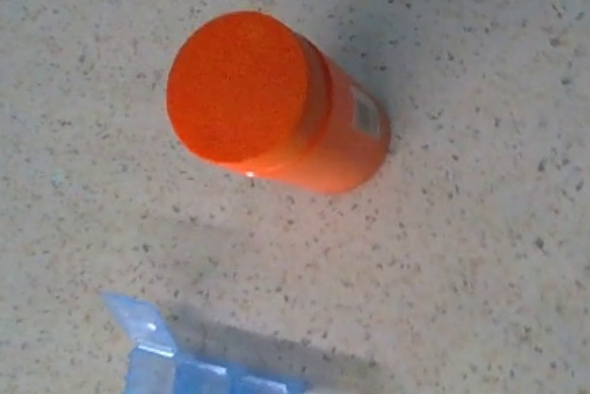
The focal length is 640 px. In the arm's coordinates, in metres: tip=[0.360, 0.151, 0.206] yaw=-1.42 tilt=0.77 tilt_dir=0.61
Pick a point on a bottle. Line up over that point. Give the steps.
Bottle: pixel (273, 107)
Where the gripper would land: (460, 303)
Error right in the image ≈ -0.036 m
Error up in the image ≈ 0.063 m
Image right, in the arm's axes = (cos(yaw), sin(yaw)) = (cos(-1.42), sin(-1.42)) = (0.150, -0.989)
Image up, in the arm's axes = (-sin(yaw), cos(yaw)) = (0.989, 0.150)
Move = error right × image right + error up × image up = -0.036 × (0.150, -0.989) + 0.063 × (0.989, 0.150) = (0.057, 0.045) m
Target = tip + move = (0.360, 0.151) + (0.057, 0.045) = (0.417, 0.196) m
Distance to move = √(0.057² + 0.045²) = 0.073 m
Lined up before the move (within 0.02 m)? 0.073 ≥ 0.02, so no
